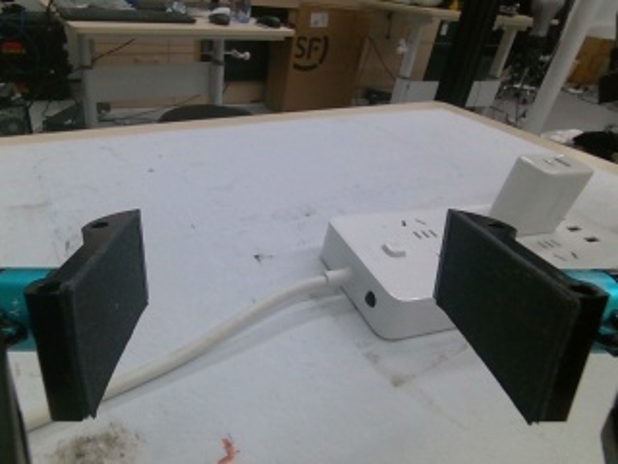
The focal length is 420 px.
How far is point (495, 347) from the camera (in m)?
0.085
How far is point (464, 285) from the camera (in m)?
0.097
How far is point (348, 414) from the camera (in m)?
0.194
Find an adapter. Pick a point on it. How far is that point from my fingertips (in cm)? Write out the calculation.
Where the fingertips would meet: at (292, 239), depth ≈ 11.2 cm
Adapter: at (541, 190), depth ≈ 26.8 cm
Ahead = object depth - fingertip depth = 26.8 - 11.2 = 15.6 cm
Right of the fingertips ≈ 17.5 cm
Down from the fingertips ≈ -2.9 cm
Straight-line distance = sqrt(ahead^2 + right^2 + down^2) = sqrt(15.6^2 + 17.5^2 + (-2.9)^2) = 23.6 cm
